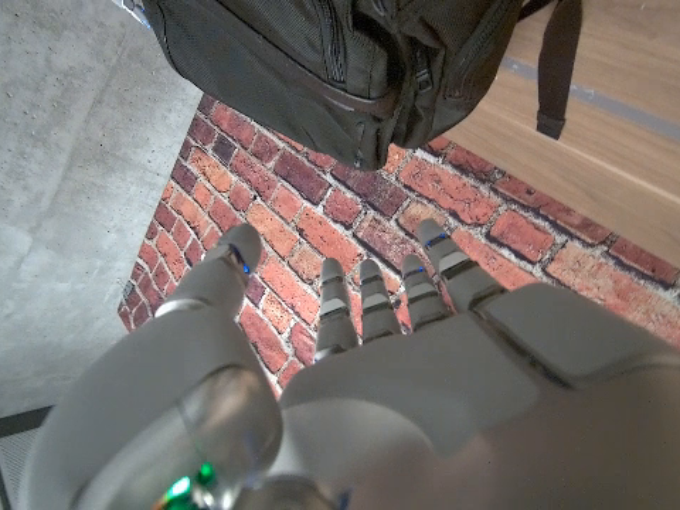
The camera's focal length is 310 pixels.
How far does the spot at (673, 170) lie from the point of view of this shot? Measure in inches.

11.5 inches

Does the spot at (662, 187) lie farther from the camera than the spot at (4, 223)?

no

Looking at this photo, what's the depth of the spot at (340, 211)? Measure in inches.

27.1 inches

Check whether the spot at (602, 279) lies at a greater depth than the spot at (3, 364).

no

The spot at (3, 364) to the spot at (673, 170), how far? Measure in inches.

67.1 inches

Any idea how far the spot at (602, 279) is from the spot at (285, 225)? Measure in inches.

23.6 inches

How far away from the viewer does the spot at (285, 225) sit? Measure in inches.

29.7 inches

